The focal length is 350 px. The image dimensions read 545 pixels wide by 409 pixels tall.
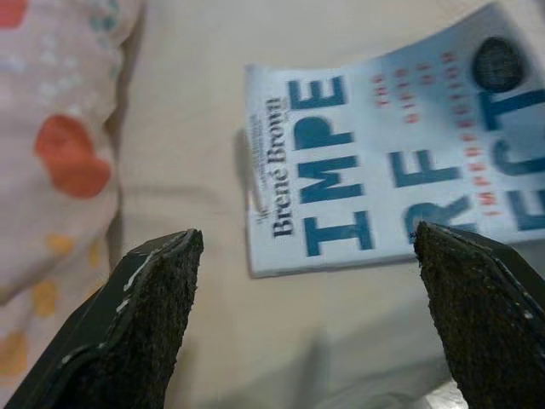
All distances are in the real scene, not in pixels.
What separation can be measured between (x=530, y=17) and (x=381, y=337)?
29.9 centimetres

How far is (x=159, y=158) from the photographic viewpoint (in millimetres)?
272

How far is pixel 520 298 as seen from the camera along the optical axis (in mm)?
62

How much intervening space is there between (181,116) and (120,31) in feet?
0.332

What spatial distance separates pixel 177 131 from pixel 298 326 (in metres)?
0.181

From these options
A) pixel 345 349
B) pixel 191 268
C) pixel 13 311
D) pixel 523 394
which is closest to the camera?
pixel 523 394

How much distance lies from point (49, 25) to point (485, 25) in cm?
26.1

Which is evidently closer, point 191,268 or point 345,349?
point 191,268

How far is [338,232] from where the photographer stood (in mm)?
207

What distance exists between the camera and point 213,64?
325 mm

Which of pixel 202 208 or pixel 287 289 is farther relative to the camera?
pixel 202 208

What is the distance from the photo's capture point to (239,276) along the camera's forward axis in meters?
0.211

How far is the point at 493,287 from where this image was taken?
0.067 m

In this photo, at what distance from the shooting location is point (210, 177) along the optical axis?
9.87 inches

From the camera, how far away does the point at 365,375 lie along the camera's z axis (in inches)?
8.23

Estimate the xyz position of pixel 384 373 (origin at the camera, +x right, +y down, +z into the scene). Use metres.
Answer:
(0.068, 0.105, 0.218)

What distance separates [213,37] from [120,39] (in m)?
0.090

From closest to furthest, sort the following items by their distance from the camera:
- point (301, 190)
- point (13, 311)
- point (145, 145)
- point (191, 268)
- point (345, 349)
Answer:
point (191, 268) < point (13, 311) < point (345, 349) < point (301, 190) < point (145, 145)

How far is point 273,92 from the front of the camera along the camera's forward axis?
24.6 cm

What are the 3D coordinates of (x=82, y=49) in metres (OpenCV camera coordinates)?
(-0.129, -0.104, 0.230)

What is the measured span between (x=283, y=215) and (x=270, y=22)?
235 millimetres

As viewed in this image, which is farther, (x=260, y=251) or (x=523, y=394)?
(x=260, y=251)

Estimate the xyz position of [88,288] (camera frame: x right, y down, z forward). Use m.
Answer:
(-0.090, 0.040, 0.167)
